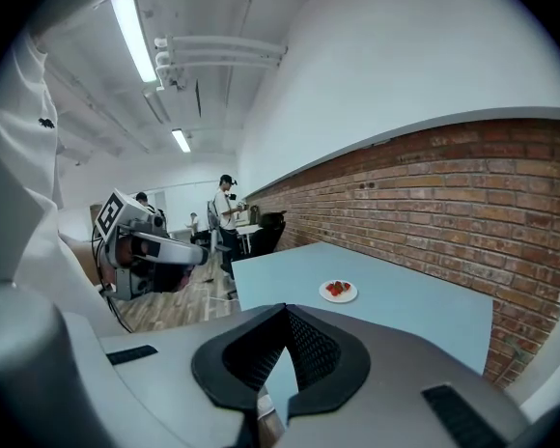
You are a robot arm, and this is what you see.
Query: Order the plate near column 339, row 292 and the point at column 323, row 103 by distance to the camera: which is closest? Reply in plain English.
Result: Should be the plate near column 339, row 292.
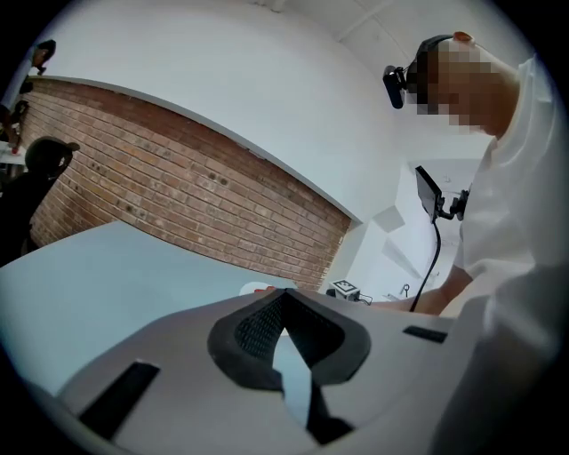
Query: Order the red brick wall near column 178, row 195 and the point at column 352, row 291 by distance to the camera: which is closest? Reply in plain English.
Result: Should be the point at column 352, row 291.
